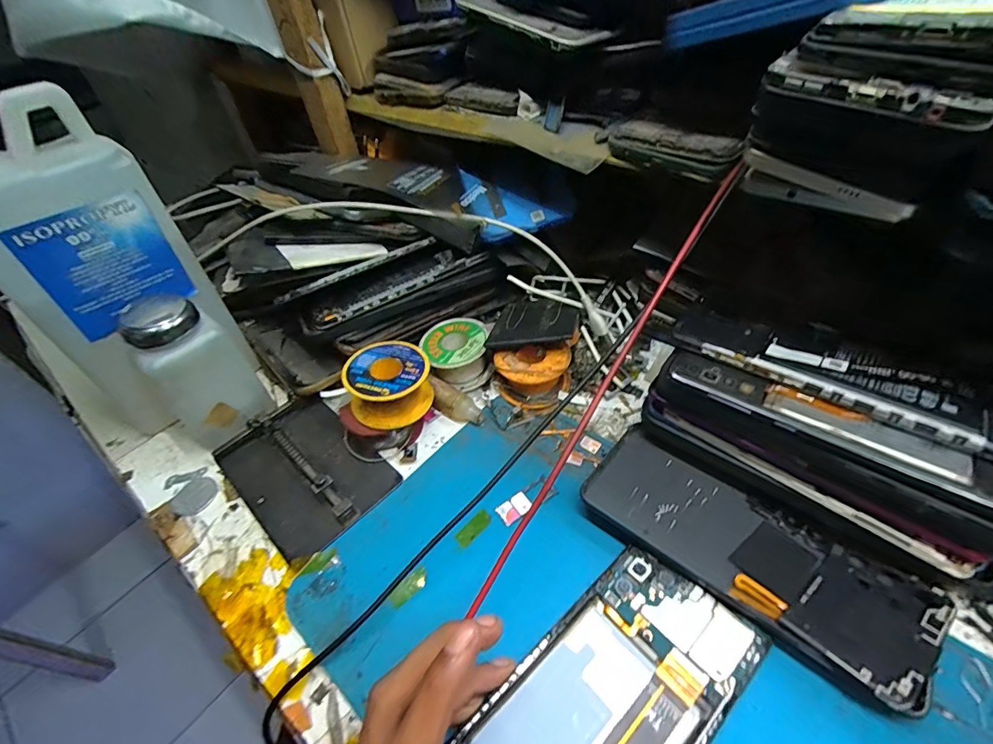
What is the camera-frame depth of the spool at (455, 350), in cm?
35.1
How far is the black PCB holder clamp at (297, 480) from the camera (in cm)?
30.1
